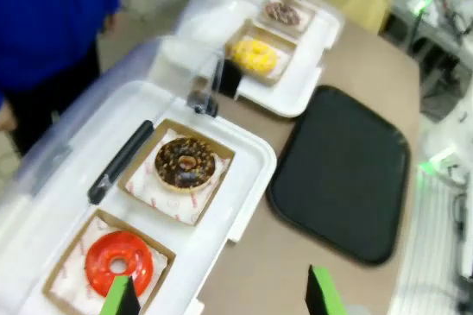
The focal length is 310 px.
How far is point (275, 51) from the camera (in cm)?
63.3
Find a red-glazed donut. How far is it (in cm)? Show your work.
Pixel: (125, 246)
Opposite edges: (85, 264), (152, 263)
Span in pixels = sqrt((152 - 85)^2 + (264 - 263)^2) = 67 px
Real span: about 8.8 cm
Distance = focal length * real span / span in pixels = 310 * 8.8 / 67 = 40.7 cm
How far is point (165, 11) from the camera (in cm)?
178.2
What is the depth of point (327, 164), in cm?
54.0
